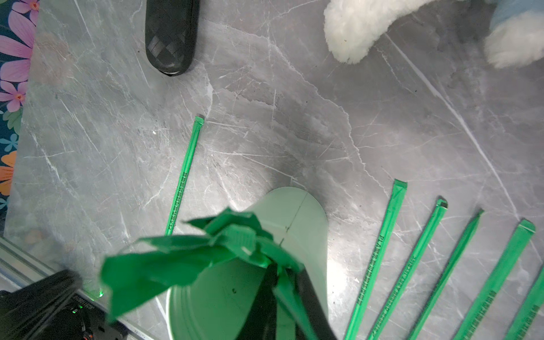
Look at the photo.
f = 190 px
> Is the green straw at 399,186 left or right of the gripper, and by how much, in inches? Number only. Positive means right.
5.5
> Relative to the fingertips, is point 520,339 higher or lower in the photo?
lower
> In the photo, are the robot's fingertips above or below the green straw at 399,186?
below
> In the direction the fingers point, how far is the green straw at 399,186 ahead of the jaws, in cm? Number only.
13.2
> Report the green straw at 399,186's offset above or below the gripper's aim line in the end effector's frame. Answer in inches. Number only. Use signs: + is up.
-1.3
